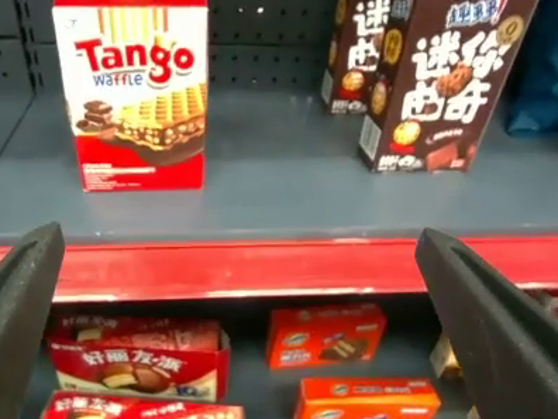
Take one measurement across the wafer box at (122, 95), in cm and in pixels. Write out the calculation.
Real size: about 9.9 cm
Edge pixels: (65, 95), (207, 95)
Size in the image = 207 - 65 = 142 px
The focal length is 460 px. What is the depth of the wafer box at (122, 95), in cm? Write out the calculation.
Depth = focal length * real size / size in the image = 460 * 9.9 / 142 = 32.1 cm
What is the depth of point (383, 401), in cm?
59.5
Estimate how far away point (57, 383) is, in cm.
69.3
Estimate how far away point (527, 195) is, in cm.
39.0
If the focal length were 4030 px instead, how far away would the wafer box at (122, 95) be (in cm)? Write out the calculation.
Depth = focal length * real size / size in the image = 4030 * 9.9 / 142 = 281.0 cm
